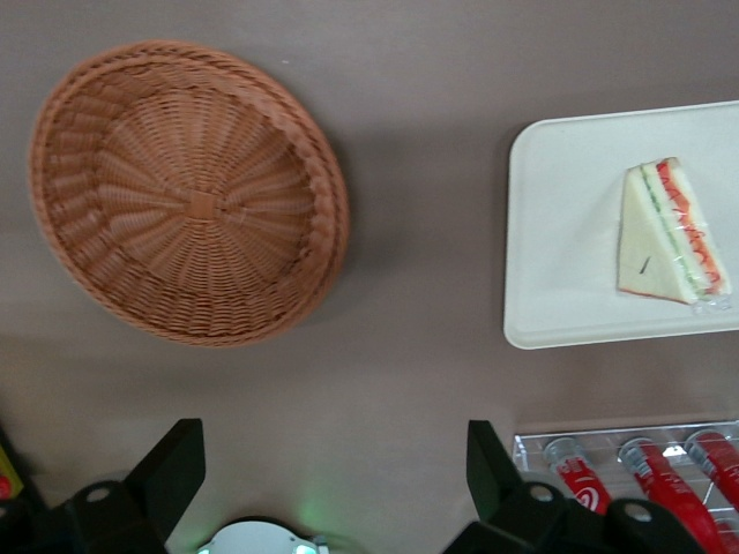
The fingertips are 33.6 cm off the table.
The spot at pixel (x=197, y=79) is 3.1 cm above the table.
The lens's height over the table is 45.9 cm.
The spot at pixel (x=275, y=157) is 1.6 cm above the table.
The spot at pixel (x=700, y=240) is 7.1 cm above the table.
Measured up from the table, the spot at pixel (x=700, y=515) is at 12.3 cm.
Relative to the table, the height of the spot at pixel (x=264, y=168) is 1.6 cm.
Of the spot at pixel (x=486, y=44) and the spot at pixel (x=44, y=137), the spot at pixel (x=44, y=137) is higher.
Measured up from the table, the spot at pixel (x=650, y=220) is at 3.3 cm.
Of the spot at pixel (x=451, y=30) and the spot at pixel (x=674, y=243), the spot at pixel (x=674, y=243) is higher.
